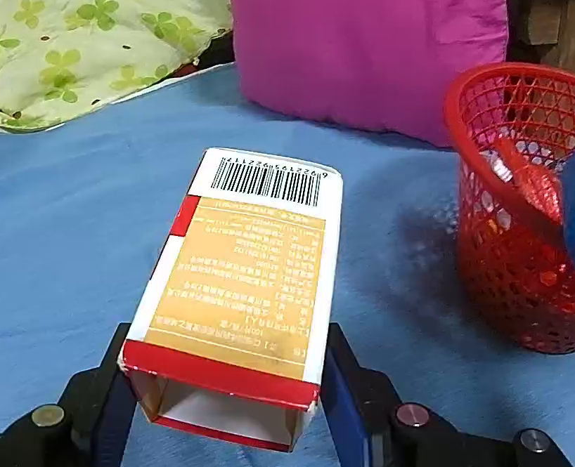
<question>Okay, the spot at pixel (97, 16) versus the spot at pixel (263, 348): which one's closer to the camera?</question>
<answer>the spot at pixel (263, 348)</answer>
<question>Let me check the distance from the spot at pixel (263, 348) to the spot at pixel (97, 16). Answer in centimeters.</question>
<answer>94.6 cm</answer>
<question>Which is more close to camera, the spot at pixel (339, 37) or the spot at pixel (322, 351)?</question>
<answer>the spot at pixel (322, 351)</answer>
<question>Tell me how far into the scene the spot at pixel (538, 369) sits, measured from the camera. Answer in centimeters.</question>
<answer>26.9 cm</answer>
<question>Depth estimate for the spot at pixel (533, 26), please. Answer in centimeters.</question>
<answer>47.0 cm</answer>
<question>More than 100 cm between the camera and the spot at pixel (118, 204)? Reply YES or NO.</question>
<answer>NO</answer>
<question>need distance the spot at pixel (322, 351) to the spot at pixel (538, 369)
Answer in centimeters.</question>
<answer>25.8 cm</answer>
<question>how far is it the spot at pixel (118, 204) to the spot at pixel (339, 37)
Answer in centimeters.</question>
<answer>30.3 cm</answer>
